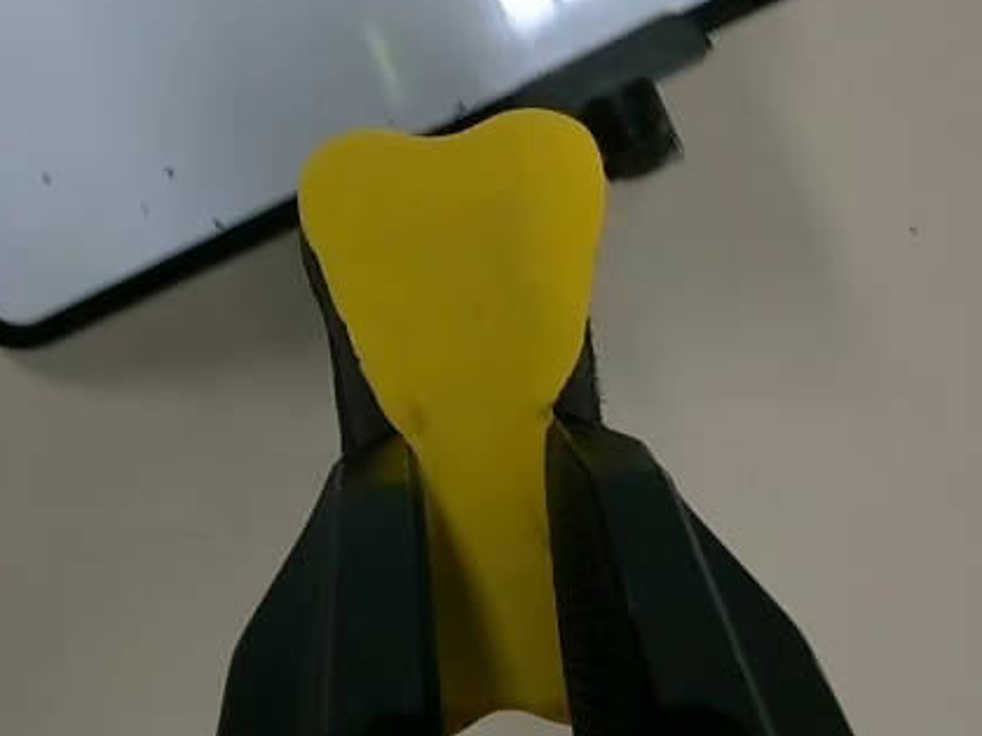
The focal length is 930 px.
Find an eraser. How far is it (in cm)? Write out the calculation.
Position in the image: (451, 261)
Edge pixels: (446, 137), (523, 709)
Apparent size = √((523 - 446)² + (709 - 137)²) = 577 px
Actual size ≈ 6.0 cm
Distance = focal length · actual size / apparent size = 930 · 6.0 / 577 = 9.7 cm
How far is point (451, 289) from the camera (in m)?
0.096
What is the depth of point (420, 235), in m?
0.098
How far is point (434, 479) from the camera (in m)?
0.091
